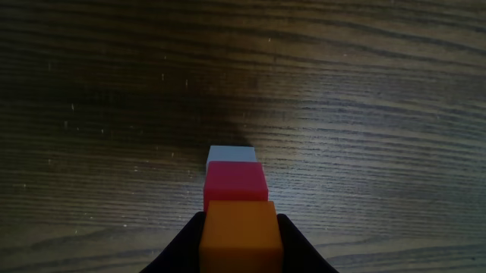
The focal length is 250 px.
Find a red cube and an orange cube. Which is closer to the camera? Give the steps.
Red cube: pixel (235, 178), depth ~ 10.5 cm
Orange cube: pixel (240, 246), depth ~ 7.6 cm
Compare the depths: 7.6 < 10.5
Answer: orange cube
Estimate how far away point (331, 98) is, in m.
0.14
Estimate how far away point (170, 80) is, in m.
0.13
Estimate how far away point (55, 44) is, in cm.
12.7
